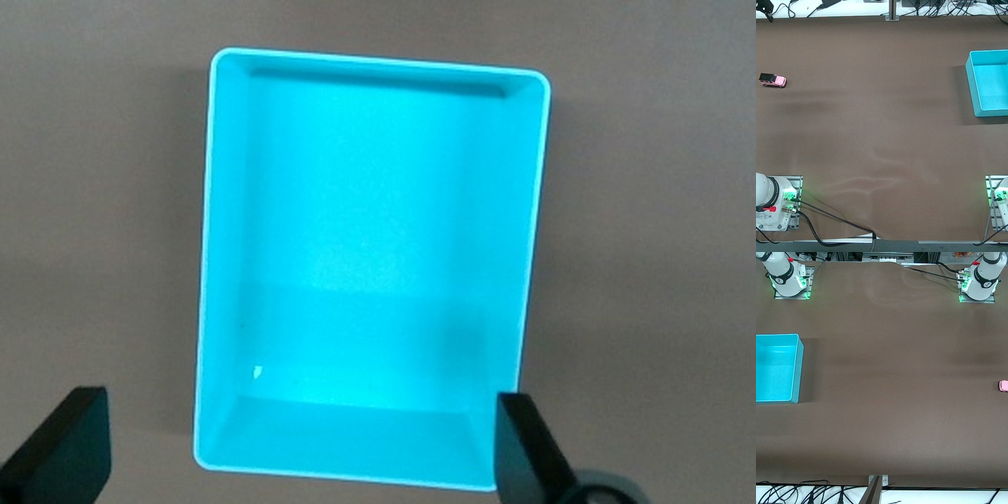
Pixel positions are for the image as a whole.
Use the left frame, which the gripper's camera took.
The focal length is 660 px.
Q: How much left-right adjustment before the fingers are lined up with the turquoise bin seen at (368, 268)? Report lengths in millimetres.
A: Around 30 mm right.
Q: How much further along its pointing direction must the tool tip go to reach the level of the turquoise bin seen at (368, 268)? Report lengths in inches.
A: About 16.4 in along the axis.
